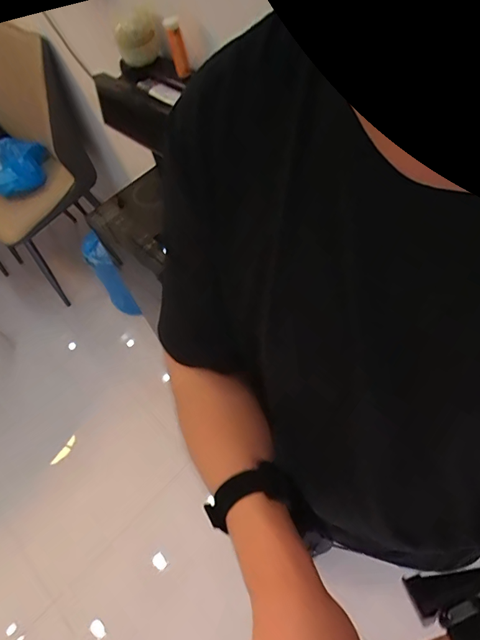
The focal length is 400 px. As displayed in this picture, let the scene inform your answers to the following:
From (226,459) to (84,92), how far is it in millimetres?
1461

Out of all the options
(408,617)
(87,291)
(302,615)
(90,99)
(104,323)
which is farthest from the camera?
(104,323)

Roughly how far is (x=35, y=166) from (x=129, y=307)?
0.671m

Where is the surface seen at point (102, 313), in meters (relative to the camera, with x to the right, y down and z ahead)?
(-0.660, -0.031, 1.928)

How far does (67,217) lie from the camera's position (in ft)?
6.264

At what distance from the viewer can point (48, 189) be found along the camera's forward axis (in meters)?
1.461

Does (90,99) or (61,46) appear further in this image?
(90,99)

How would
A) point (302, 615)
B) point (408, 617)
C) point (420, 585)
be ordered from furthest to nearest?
point (408, 617)
point (420, 585)
point (302, 615)

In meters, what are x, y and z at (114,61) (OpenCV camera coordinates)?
(-0.418, -0.860, 1.337)

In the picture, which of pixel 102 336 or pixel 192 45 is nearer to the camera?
pixel 192 45

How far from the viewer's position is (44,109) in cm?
157.6

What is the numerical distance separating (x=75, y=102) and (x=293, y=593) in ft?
5.213

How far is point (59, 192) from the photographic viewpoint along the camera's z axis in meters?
1.459

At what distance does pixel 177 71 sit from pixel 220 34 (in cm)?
11.6

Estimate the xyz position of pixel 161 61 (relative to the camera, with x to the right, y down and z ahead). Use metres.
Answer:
(-0.160, -0.532, 0.827)

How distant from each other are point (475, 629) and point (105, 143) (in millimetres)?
1738

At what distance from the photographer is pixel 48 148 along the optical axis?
1.589 m

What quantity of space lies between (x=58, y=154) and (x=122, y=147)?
221 mm

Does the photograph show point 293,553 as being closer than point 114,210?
Yes

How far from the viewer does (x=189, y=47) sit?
2.539 feet

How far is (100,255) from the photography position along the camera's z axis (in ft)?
4.649

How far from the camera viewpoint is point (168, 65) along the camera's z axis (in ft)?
2.726

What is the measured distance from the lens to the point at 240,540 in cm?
32.2
